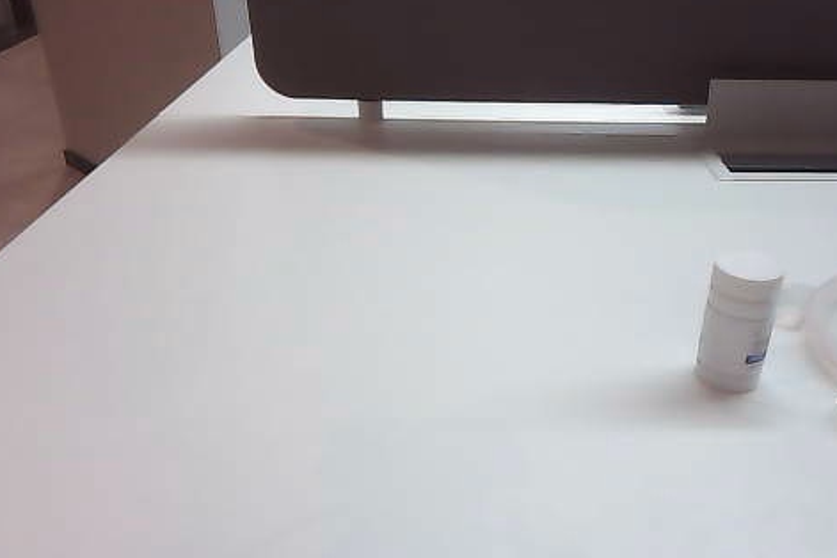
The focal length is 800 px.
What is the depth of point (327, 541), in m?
0.312
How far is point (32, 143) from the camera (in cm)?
298.0
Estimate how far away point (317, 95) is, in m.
0.755
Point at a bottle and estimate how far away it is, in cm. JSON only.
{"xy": [747, 278], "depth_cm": 37.2}
